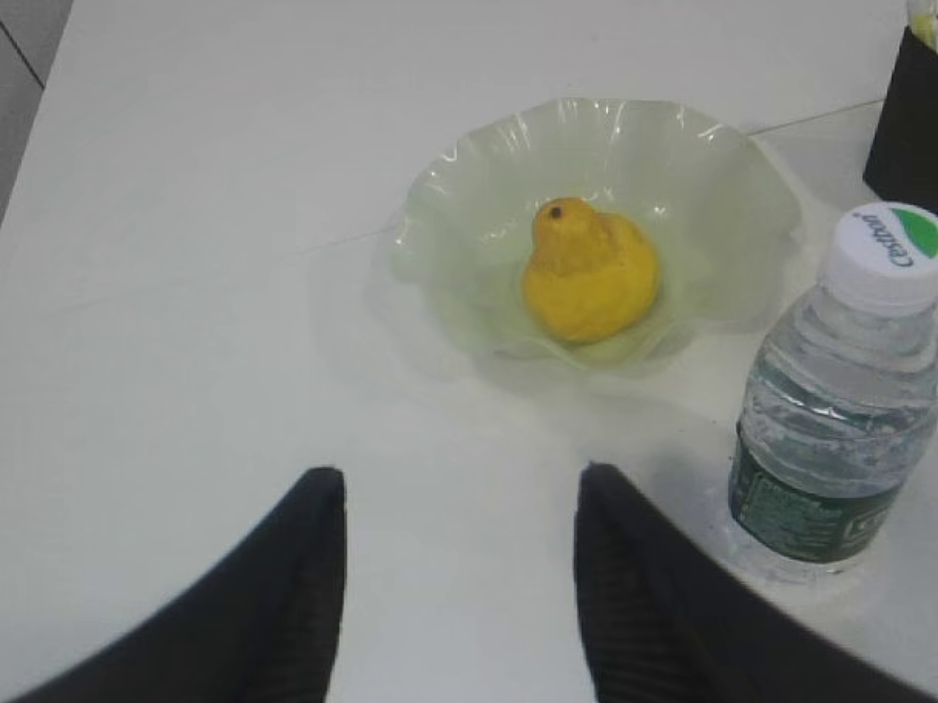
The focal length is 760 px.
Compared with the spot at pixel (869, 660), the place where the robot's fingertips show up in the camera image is higher.
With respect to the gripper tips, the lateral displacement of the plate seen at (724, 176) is 16 cm right.
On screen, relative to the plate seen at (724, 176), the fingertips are lower.
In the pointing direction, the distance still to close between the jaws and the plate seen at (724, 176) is 35 cm.
